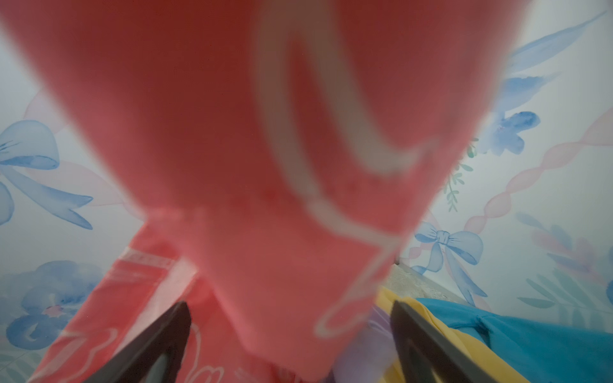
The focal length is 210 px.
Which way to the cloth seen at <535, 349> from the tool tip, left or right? Right
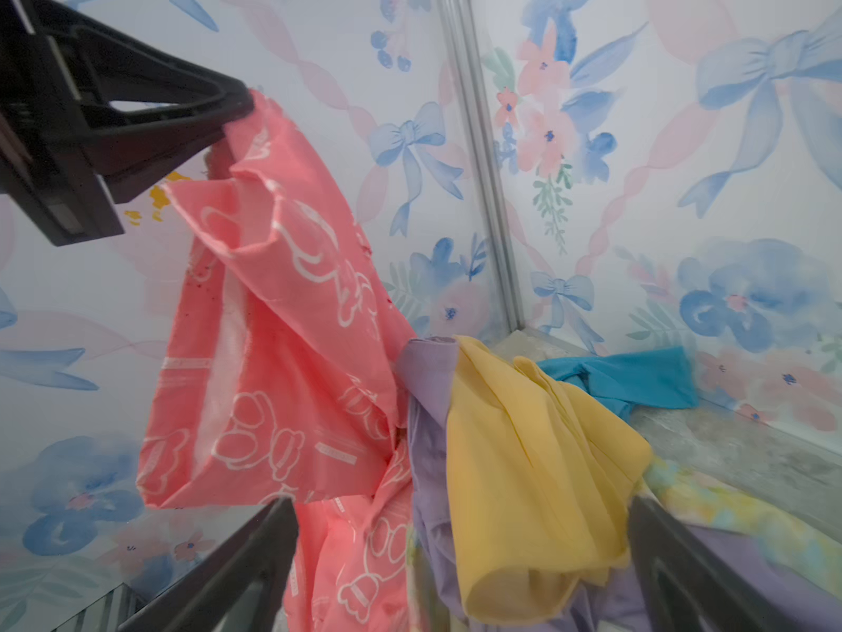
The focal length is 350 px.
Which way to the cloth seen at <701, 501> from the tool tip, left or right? Right
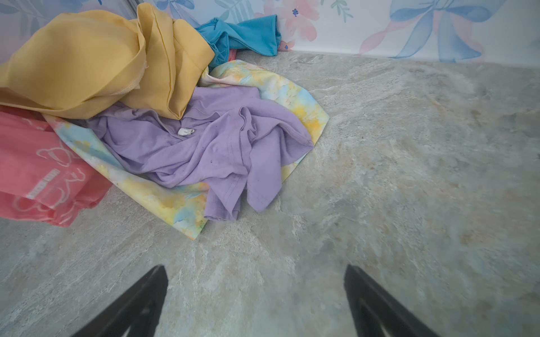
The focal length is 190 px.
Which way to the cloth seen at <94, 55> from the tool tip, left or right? Left
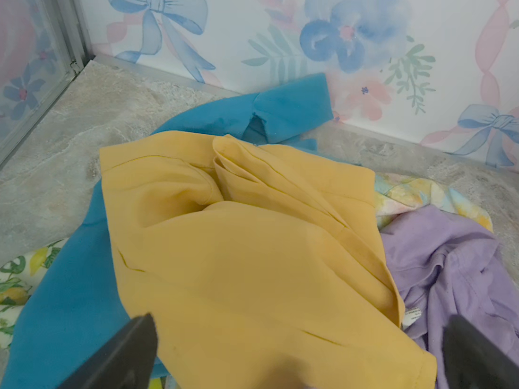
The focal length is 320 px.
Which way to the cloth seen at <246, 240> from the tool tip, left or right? Left
